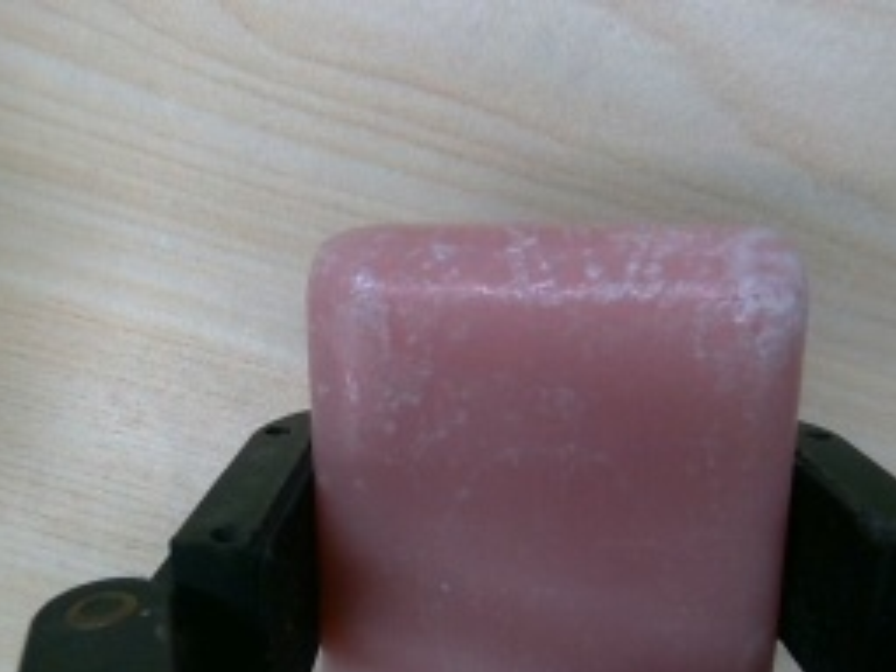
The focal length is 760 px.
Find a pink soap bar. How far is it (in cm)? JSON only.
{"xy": [554, 365], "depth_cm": 7.1}
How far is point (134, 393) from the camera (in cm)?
13.7
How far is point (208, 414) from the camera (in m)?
0.136
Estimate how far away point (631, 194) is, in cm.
12.1
